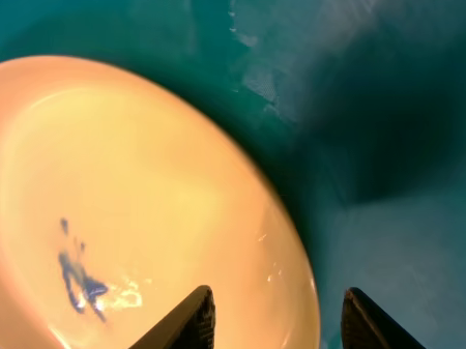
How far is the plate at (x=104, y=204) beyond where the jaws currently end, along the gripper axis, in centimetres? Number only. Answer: 6.1
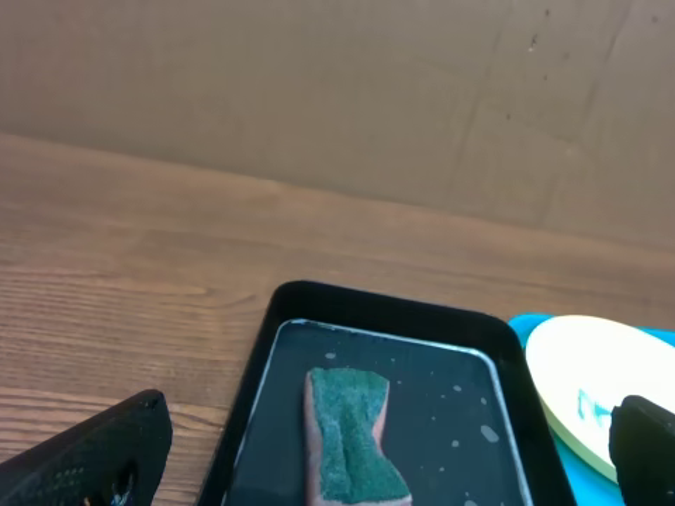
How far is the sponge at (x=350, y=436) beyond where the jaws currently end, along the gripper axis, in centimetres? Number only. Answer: 11.2
